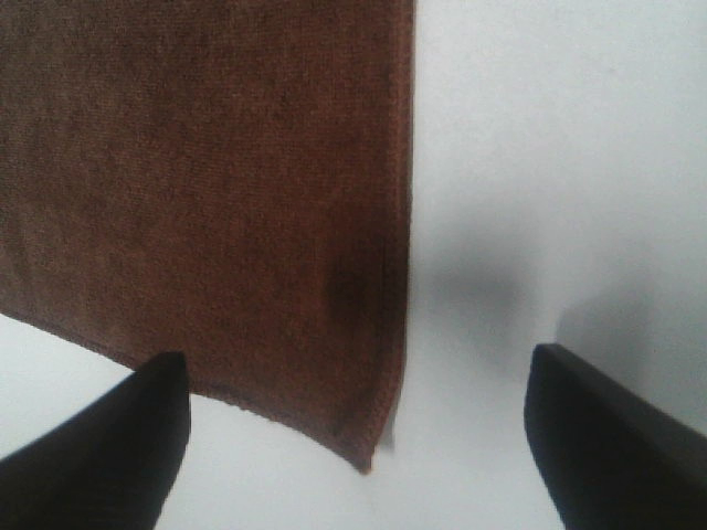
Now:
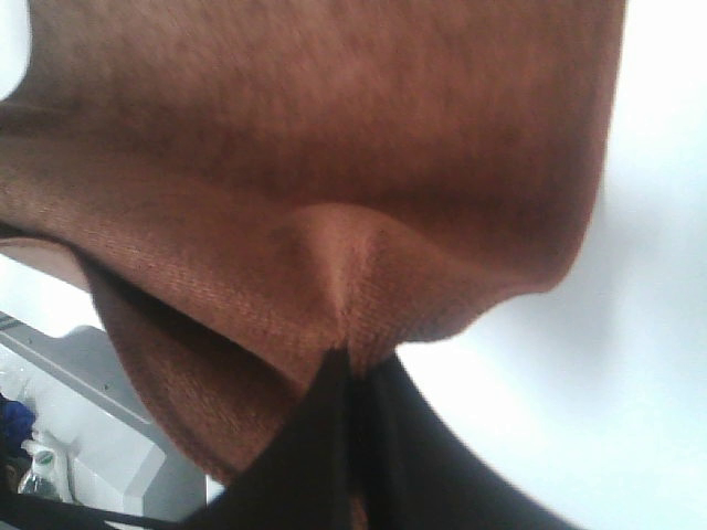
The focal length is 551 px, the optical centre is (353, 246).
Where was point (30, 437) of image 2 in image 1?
out of view
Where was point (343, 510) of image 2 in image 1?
on the gripper
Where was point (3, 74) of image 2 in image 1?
out of view
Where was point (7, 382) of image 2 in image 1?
out of view
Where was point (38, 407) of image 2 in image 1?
out of view
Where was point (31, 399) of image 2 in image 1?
out of view
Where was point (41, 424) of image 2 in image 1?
out of view
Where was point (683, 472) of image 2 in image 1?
out of view
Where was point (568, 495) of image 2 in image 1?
out of view
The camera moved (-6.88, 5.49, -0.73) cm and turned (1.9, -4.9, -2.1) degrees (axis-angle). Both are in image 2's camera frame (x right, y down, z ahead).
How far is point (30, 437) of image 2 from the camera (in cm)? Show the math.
In image 1: out of view, so can't triangulate
Depth ≈ 88.5 cm
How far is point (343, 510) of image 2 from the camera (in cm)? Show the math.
In image 1: it moves with the camera, so can't triangulate
Depth ≈ 6.5 cm
